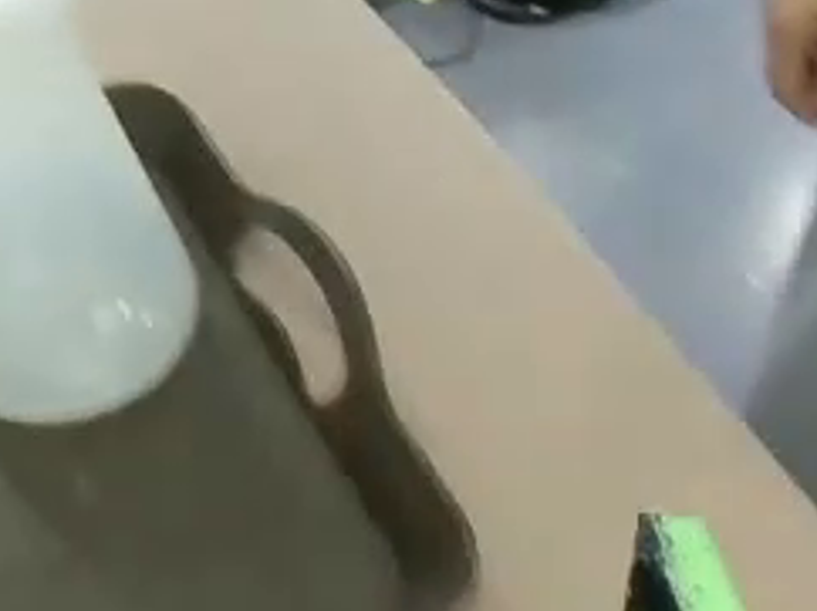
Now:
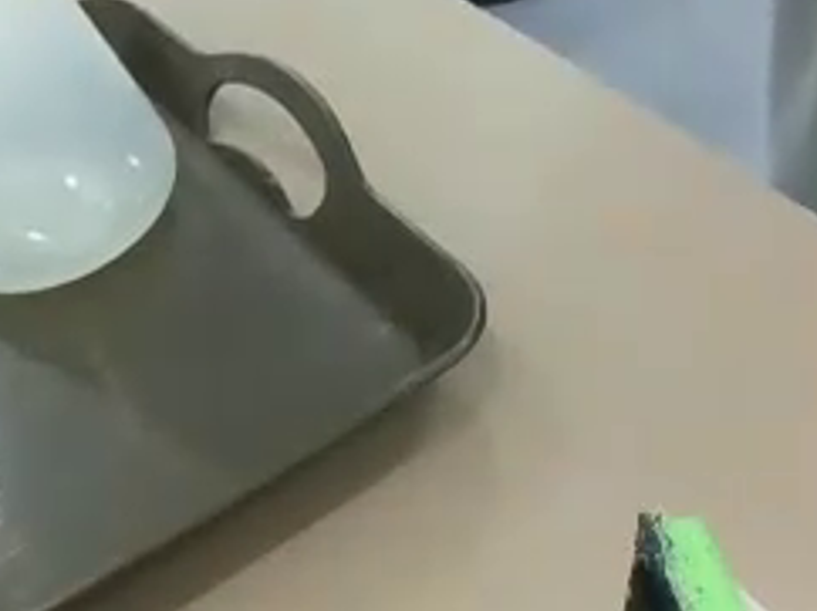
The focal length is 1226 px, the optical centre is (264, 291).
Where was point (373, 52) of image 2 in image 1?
[417, 211]
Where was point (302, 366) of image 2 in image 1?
[289, 572]
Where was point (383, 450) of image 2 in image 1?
out of view
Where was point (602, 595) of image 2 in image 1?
out of view
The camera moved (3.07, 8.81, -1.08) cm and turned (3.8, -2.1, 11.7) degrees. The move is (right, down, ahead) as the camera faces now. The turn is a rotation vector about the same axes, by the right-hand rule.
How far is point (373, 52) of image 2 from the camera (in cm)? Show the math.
Same point in image 1: (417, 211)
Lens distortion: small
Corrected for the turn = (417, 211) rotated by (-3.8, 2.1, -11.7) degrees = (451, 258)
Parallax in y = 258 - 52 = 206 px
Pixels from centre = 258 - 291 = -33 px
Depth = (focal length · move down - pixels from centre · move ahead) / parallax = (1226 · 8.81 - (-33) · (-1.08)) / 206 = (10801.06 - 35.64) / 206 = 10765.42 / 206 = 52.3 cm
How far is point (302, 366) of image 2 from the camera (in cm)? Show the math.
Same point in image 1: (289, 572)
Lens distortion: small
Corrected for the turn = (289, 572) rotated by (-3.8, 2.1, -11.7) degrees = (401, 643)
Parallax in y = 643 - 366 = 277 px
Pixels from centre = 643 - 291 = 352 px
Depth = (focal length · move down - pixels from centre · move ahead) / parallax = (1226 · 8.81 - 352 · (-1.08)) / 277 = (10801.06 - (-380.16)) / 277 = 11181.22 / 277 = 40.4 cm
